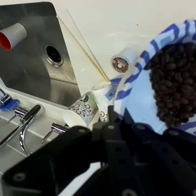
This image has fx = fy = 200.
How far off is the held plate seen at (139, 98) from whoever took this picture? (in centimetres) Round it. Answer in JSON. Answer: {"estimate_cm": 19}
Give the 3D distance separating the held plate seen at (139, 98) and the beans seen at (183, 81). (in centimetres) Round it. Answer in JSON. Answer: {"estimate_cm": 4}
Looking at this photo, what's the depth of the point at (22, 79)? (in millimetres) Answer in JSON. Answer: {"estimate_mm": 1081}
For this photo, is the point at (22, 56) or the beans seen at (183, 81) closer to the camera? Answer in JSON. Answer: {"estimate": "beans seen at (183, 81)"}
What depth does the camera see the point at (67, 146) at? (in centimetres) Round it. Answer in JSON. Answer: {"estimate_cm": 10}
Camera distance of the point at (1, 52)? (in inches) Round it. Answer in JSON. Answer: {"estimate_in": 39}
